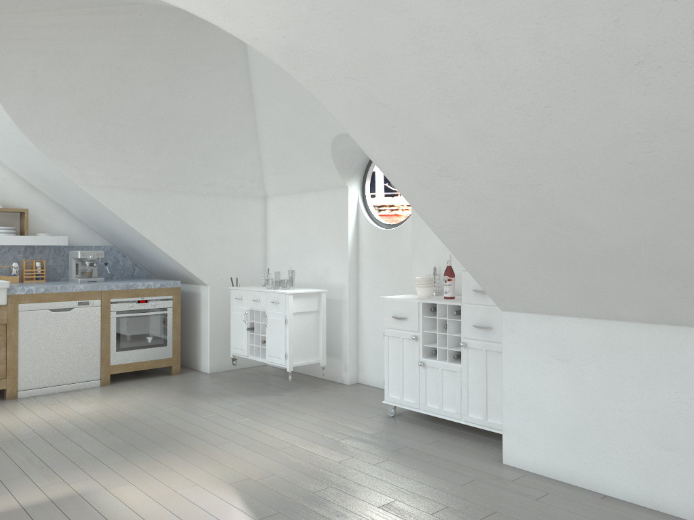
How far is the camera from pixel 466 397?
13.2 ft

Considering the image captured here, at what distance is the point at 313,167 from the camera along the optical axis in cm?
576

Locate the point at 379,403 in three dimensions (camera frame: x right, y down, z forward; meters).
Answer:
(0.27, 1.34, 4.98)

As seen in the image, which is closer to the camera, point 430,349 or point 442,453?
point 442,453

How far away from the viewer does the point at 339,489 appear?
319cm

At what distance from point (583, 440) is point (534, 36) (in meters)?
2.26

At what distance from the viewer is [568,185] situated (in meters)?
2.39

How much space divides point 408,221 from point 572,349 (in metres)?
2.29

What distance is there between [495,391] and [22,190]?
5017mm

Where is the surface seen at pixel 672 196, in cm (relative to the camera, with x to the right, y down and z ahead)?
(118, -16, 218)

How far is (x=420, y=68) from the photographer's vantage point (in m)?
2.22

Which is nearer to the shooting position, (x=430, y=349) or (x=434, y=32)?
(x=434, y=32)

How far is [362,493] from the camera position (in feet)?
10.3

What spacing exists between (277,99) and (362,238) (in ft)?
4.97

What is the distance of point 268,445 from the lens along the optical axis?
12.8 ft

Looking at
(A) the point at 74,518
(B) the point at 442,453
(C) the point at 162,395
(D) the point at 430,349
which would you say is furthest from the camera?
(C) the point at 162,395

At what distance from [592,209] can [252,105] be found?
12.2ft

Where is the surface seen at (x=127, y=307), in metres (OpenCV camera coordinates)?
(-2.13, 0.63, 5.84)

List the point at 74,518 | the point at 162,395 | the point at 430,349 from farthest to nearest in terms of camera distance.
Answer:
the point at 162,395 → the point at 430,349 → the point at 74,518

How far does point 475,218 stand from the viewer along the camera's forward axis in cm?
289

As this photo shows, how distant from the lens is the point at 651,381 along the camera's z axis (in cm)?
295

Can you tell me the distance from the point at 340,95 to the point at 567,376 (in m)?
1.97
